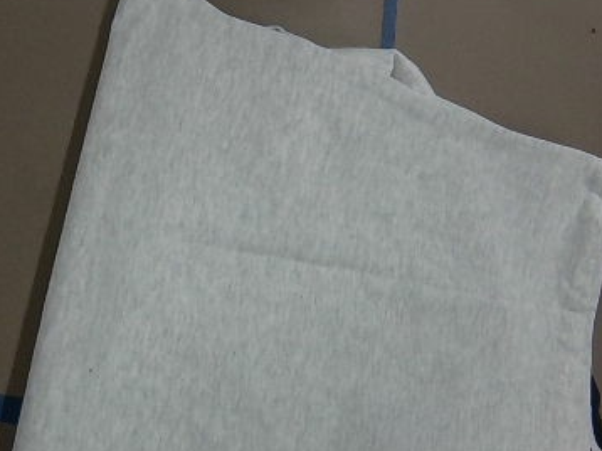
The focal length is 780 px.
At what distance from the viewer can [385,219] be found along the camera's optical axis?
0.430 metres

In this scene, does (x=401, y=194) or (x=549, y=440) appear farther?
(x=549, y=440)

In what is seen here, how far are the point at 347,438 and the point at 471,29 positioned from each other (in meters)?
0.268

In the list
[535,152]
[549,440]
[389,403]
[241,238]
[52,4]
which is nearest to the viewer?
[52,4]

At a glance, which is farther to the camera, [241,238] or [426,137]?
[426,137]

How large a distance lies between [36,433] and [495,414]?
0.260 m

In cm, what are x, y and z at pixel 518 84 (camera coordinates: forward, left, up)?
(52.1, -13.9, 9.0)

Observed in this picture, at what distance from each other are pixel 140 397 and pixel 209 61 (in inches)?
6.46

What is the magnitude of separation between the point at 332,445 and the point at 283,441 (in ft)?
0.093

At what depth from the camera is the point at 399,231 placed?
43.4 centimetres

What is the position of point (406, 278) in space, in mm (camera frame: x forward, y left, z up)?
(430, -56, -28)

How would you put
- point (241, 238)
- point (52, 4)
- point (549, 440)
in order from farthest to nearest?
point (549, 440) → point (241, 238) → point (52, 4)

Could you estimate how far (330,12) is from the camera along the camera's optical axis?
43.5 centimetres

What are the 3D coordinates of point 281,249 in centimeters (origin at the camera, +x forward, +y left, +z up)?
(38.5, 1.0, -1.2)

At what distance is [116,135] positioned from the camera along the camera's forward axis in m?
0.342

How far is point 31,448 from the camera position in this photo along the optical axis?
0.961 feet

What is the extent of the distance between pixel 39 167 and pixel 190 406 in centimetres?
12.2

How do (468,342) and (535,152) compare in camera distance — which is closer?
(468,342)

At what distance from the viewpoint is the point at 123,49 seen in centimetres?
35.1

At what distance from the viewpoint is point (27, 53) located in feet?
1.066

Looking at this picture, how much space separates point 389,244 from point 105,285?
0.166 meters

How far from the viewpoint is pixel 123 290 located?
330mm

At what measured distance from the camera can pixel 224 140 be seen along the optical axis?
1.233 feet
